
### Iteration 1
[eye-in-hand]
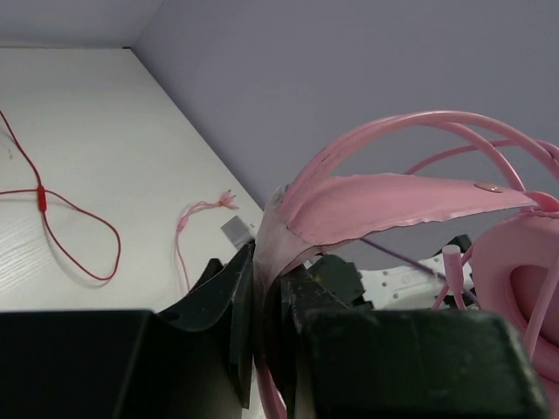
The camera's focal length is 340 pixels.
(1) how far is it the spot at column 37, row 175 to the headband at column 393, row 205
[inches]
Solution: Approximately 22.2 inches.
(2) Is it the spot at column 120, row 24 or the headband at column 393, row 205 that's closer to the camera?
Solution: The headband at column 393, row 205.

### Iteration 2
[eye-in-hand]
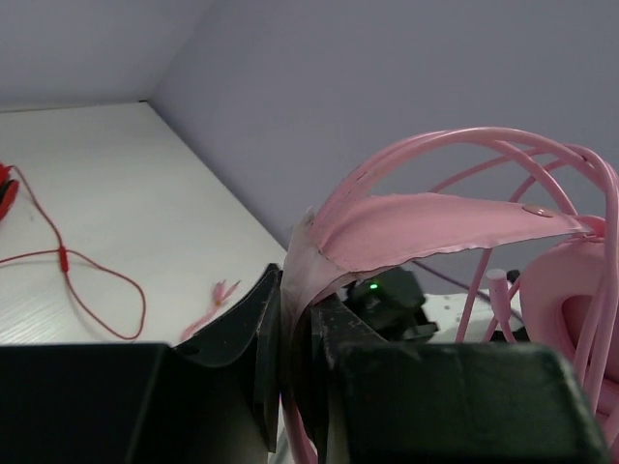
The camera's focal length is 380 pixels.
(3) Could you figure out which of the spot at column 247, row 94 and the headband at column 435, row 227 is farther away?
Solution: The spot at column 247, row 94.
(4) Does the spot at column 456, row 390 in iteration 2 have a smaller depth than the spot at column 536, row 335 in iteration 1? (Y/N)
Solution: Y.
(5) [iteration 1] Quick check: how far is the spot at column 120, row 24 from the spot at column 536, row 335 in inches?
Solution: Approximately 36.1 inches.
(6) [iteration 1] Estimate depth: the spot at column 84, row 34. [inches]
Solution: Approximately 28.0 inches.
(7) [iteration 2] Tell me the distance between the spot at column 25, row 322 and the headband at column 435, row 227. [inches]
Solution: Approximately 20.5 inches.
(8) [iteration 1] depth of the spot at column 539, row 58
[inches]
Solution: Approximately 24.7 inches.
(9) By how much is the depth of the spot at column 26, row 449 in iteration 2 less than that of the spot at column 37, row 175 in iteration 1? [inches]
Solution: 19.0 inches.
